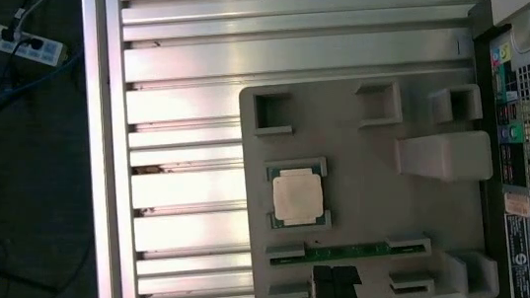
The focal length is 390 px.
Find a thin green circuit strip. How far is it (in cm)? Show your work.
Position in the image: (326, 254)
Edge pixels: (271, 258), (423, 245)
Size in pixels = √((423 - 271)² + (258 - 245)²) = 153 px
Actual size ≈ 13.5 cm
Distance = focal length · actual size / size in pixels = 390 · 13.5 / 153 = 34.4 cm
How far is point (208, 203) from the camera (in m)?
0.366
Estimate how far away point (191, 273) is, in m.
0.364
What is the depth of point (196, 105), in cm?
37.0
